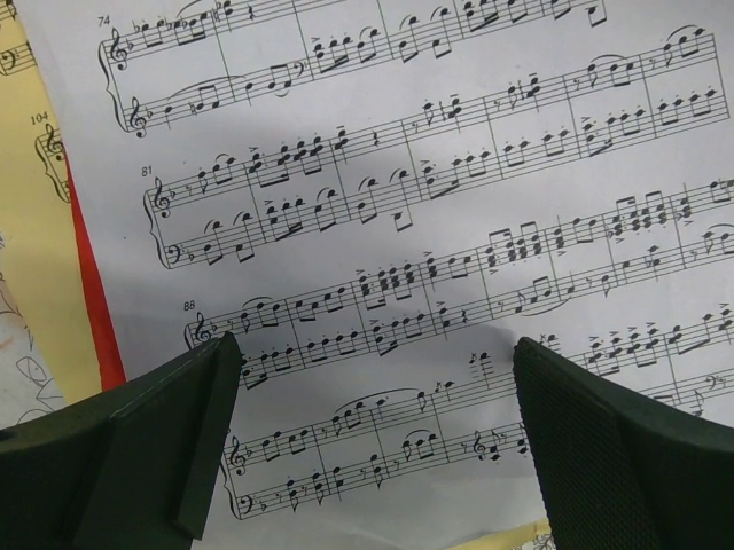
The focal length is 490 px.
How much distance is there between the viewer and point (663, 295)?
0.485ft

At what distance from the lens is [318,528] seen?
0.15 meters

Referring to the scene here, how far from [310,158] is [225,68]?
0.04 metres

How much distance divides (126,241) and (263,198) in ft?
0.14

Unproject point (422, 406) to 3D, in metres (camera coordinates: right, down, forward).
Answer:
(0.017, 0.041, 0.151)

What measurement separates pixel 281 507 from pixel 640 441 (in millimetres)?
117

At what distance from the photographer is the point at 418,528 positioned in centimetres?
15.4

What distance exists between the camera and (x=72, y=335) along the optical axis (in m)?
0.15

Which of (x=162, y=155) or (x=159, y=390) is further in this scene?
(x=162, y=155)

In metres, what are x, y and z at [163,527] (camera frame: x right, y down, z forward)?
(-0.041, 0.051, 0.098)

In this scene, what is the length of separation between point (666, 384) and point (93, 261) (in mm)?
181

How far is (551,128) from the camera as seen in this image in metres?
0.14

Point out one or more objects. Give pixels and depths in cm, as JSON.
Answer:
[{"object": "white page", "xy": [442, 172], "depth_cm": 14.7}]

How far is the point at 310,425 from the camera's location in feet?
0.50

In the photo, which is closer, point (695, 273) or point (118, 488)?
point (118, 488)

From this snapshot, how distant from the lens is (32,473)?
0.205 ft

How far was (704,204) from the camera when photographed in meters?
0.15
